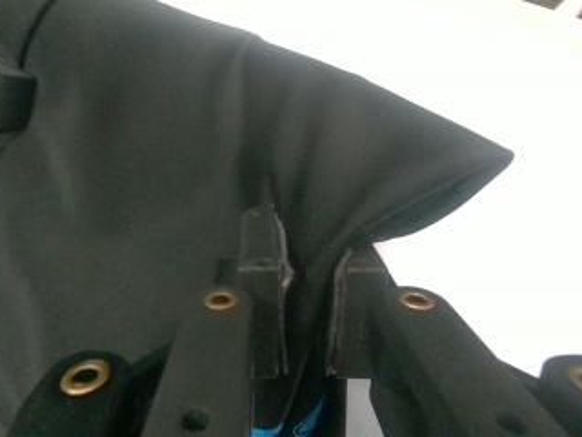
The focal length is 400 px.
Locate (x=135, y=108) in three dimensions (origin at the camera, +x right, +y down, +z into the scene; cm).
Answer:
(-4.6, -3.2, 11.3)

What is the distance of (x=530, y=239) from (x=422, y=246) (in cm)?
5.1

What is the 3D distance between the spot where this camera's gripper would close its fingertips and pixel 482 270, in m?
0.12

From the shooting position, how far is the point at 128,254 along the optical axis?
0.10 m

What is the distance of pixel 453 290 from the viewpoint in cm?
18.7

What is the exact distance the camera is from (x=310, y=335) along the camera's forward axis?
8.4cm

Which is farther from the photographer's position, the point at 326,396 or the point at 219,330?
the point at 326,396

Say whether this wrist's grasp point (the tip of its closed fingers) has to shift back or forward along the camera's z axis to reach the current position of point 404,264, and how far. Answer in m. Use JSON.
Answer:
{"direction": "forward", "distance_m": 0.082}

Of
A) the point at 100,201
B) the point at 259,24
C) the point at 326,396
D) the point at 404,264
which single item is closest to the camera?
the point at 326,396

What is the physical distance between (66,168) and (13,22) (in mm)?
58

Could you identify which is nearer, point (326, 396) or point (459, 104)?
point (326, 396)

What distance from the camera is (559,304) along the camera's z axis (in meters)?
0.18

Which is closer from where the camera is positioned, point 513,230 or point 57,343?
point 57,343

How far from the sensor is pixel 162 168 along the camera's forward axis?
0.344 feet

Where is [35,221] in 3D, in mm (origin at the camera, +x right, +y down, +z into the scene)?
(-73, 1, 107)

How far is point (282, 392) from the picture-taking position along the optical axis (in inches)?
3.17

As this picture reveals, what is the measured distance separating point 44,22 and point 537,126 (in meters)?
0.25

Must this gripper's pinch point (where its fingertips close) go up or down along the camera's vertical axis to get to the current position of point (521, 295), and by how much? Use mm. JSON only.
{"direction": "down", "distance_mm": 28}

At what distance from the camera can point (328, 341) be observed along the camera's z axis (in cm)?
8.2

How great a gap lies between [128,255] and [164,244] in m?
0.01

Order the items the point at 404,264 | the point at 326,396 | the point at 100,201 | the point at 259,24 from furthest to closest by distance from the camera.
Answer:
the point at 259,24 → the point at 404,264 → the point at 100,201 → the point at 326,396

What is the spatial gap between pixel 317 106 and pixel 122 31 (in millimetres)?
69

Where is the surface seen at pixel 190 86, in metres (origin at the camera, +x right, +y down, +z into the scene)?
(-0.029, -0.038, 0.111)

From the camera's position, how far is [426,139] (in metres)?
0.09

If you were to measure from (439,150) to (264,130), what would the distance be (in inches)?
1.63

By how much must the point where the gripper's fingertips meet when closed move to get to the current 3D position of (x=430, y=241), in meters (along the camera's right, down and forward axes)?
(0.069, 0.005, 0.088)

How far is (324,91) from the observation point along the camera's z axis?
100 millimetres
